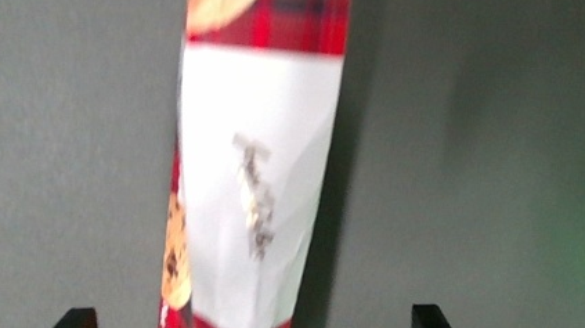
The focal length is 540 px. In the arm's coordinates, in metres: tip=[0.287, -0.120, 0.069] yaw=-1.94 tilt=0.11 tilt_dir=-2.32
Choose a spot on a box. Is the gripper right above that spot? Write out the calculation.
Box: pixel (252, 252)
Going straight down, the gripper lands at: (250, 307)
Gap right in the picture ≈ 0.000 m
Gap up in the picture ≈ 0.028 m
Picture right, in the arm's axes = (cos(yaw), sin(yaw)) = (cos(-1.94), sin(-1.94)) = (-0.361, -0.933)
Picture up, in the arm's axes = (-sin(yaw), cos(yaw)) = (0.933, -0.361)
Move = gap right × picture right + gap up × picture up = 0.000 × (-0.361, -0.933) + 0.028 × (0.933, -0.361) = (0.026, -0.010) m
Goal = tip + move = (0.287, -0.120) + (0.026, -0.010) = (0.313, -0.130) m
Distance to move = √(0.026² + (-0.010)²) = 0.028 m
Lined up (within 0.02 m)? 0.028 ≥ 0.02, so no
